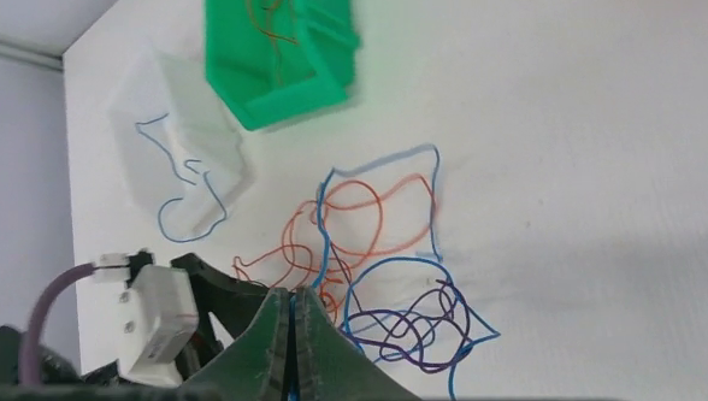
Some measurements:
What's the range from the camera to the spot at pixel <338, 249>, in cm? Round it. 46
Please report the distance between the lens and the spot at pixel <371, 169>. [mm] 448
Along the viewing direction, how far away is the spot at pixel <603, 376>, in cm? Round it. 33
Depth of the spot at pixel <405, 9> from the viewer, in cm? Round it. 44
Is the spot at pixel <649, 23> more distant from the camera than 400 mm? No.
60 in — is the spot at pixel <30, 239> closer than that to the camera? Yes.
